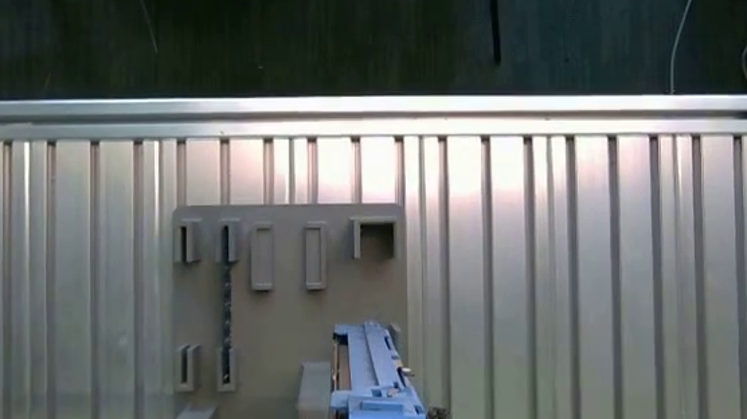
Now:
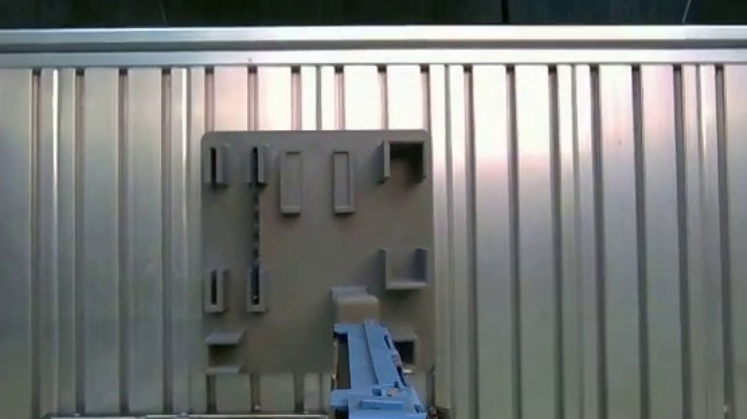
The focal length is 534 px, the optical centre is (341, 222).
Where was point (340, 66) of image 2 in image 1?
[313, 138]
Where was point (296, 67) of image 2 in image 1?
[268, 139]
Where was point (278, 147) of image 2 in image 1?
[250, 223]
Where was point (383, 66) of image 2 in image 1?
[357, 137]
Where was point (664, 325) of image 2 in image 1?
[639, 398]
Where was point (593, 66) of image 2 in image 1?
[568, 137]
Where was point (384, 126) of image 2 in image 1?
[358, 200]
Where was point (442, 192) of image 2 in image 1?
[416, 264]
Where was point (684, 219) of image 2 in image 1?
[660, 291]
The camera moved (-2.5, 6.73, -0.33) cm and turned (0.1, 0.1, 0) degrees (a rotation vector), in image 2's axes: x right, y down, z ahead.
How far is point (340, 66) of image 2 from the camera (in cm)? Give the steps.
Match in image 1: (313, 138)
Lens distortion: small
With the camera's turn undone = (313, 138) rotated by (-0.1, -0.1, 0) degrees = (312, 139)
Parallax in y = 139 - 66 = 73 px
Pixels from centre = 139 - 222 = -83 px
Depth = (focal length · move down - pixels from centre · move ahead) / parallax = (534 · 6.73 - (-83) · (-0.33)) / 73 = (3593.82 - 27.39) / 73 = 3566.43 / 73 = 48.9 cm
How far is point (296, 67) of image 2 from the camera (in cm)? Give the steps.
Match in image 1: (268, 139)
Lens distortion: small
With the camera's turn undone = (268, 139) rotated by (-0.1, -0.1, 0) degrees = (267, 140)
Parallax in y = 140 - 67 = 73 px
Pixels from centre = 140 - 222 = -82 px
Depth = (focal length · move down - pixels from centre · move ahead) / parallax = (534 · 6.73 - (-82) · (-0.33)) / 73 = (3593.82 - 27.06) / 73 = 3566.76 / 73 = 48.9 cm
